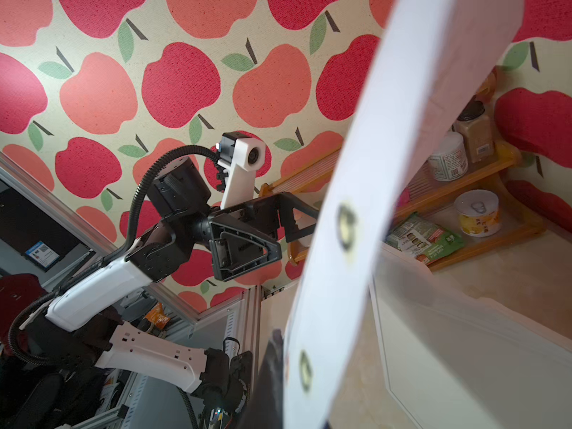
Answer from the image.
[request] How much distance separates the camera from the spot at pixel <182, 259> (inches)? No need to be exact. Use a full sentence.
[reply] The spot at pixel <182, 259> is at a depth of 12 inches.
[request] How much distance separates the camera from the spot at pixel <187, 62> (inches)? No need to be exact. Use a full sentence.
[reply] The spot at pixel <187, 62> is at a depth of 20 inches.
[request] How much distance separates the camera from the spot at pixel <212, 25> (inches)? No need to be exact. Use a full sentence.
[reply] The spot at pixel <212, 25> is at a depth of 19 inches.
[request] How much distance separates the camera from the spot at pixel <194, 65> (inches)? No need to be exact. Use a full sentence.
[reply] The spot at pixel <194, 65> is at a depth of 20 inches.
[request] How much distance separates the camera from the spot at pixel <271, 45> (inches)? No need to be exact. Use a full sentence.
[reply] The spot at pixel <271, 45> is at a depth of 19 inches.
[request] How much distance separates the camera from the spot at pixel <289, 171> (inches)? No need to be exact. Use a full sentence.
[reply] The spot at pixel <289, 171> is at a depth of 25 inches.
